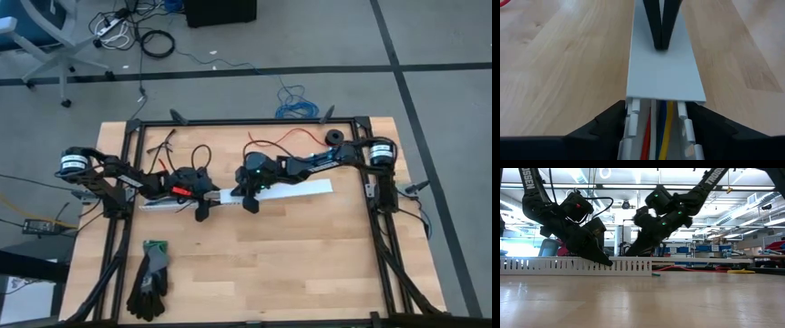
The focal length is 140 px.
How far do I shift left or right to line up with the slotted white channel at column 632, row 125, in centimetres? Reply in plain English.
The left/right gap between the gripper fingers and the slotted white channel at column 632, row 125 measures 1.6 cm to the left.

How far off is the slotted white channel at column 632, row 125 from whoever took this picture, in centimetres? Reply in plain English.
By my estimate, the slotted white channel at column 632, row 125 is 7.8 cm from the camera.

